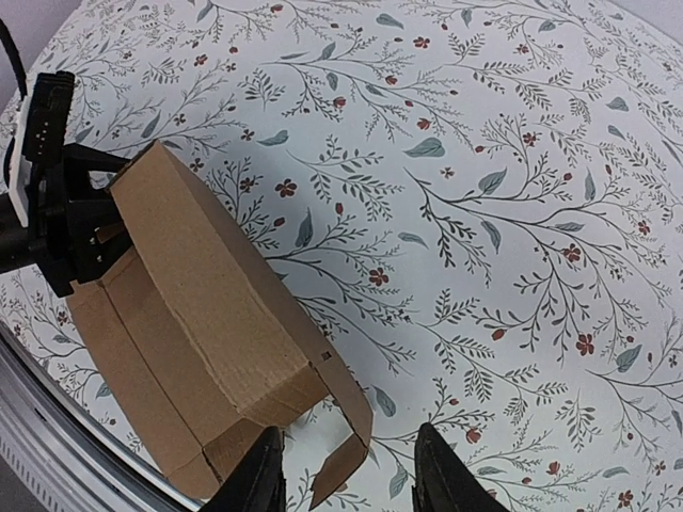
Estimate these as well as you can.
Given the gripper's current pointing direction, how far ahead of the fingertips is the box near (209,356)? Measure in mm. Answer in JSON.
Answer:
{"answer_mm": 75}
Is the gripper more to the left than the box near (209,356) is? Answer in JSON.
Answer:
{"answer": false}
